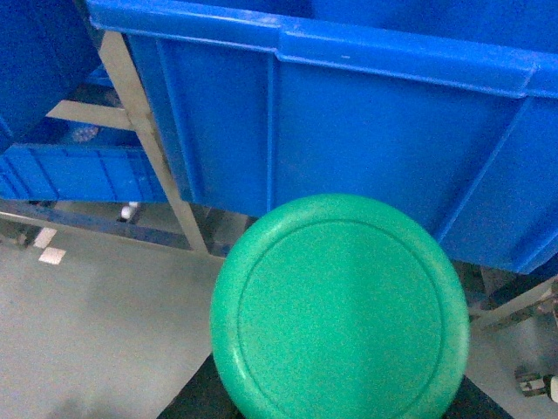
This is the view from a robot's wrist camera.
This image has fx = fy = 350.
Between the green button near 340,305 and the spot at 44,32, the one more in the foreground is the green button near 340,305.
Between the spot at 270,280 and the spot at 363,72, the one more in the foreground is the spot at 270,280.
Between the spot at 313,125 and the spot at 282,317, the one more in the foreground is the spot at 282,317.
